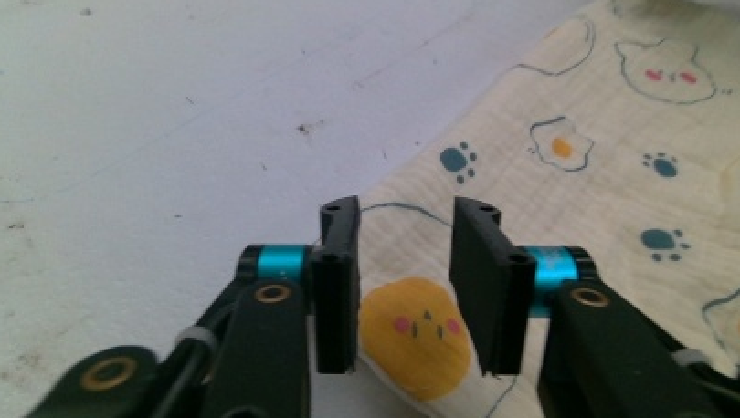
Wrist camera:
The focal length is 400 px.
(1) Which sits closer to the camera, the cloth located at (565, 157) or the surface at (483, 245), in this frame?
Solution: The surface at (483, 245).
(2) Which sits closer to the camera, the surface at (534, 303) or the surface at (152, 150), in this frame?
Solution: The surface at (534, 303).
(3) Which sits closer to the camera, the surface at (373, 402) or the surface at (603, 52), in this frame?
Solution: The surface at (373, 402).
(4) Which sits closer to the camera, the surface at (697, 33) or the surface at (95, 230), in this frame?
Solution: The surface at (95, 230).
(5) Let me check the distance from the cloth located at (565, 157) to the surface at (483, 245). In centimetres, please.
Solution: 11.8 centimeters.
